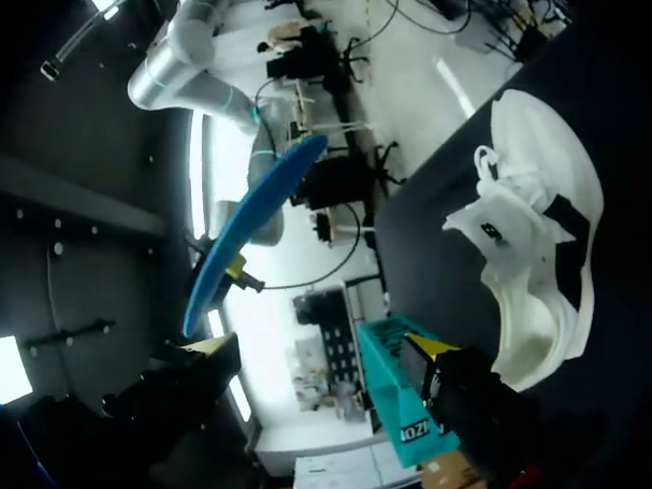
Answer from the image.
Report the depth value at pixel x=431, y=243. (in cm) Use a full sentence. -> Pixel x=431, y=243 has a depth from the camera of 45.2 cm.
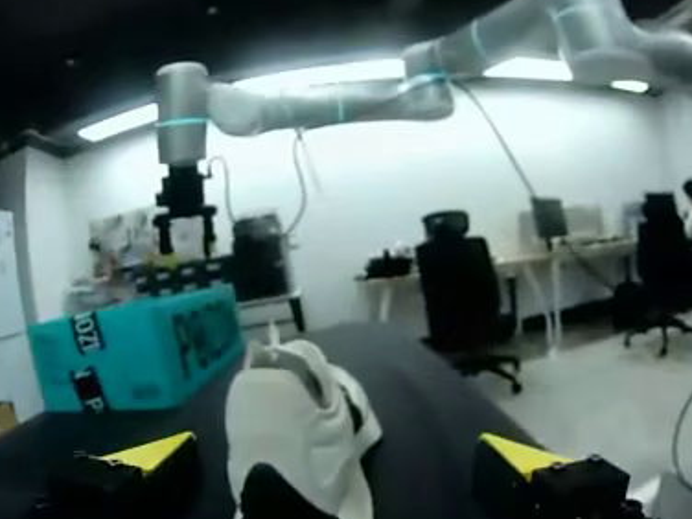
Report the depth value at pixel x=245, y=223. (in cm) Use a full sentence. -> Pixel x=245, y=223 has a depth from the camera of 289.1 cm.
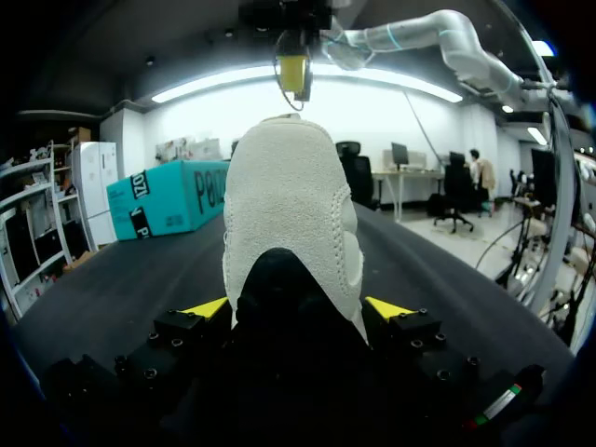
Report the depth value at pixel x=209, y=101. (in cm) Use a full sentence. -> Pixel x=209, y=101 has a depth from the camera of 257.3 cm.
